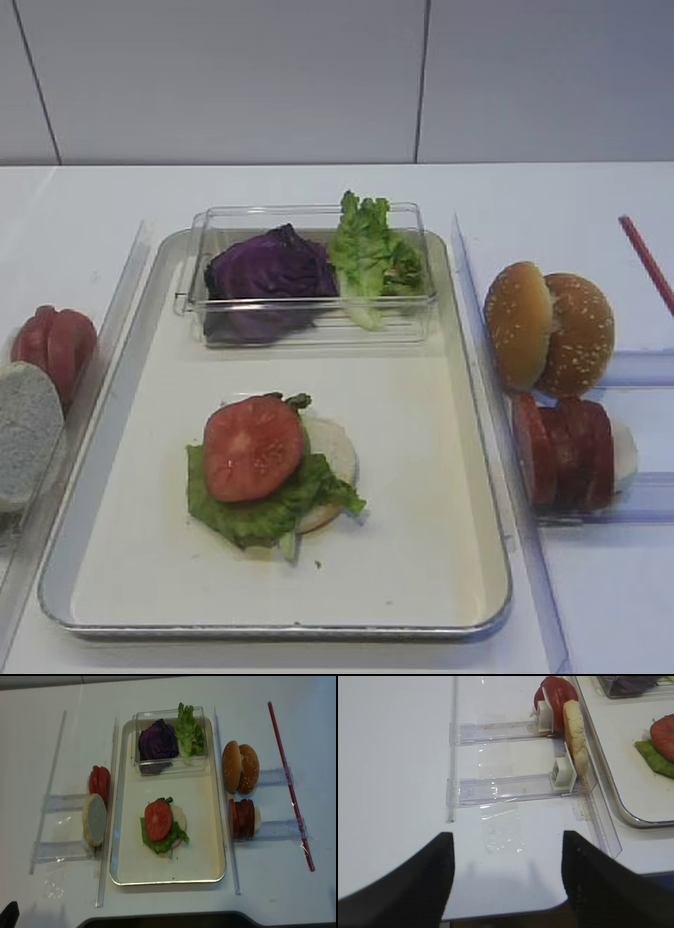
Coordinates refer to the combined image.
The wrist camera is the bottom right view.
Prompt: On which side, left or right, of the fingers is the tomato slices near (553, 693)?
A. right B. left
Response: A.

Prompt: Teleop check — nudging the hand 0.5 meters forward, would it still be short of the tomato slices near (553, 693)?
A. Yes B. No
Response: B.

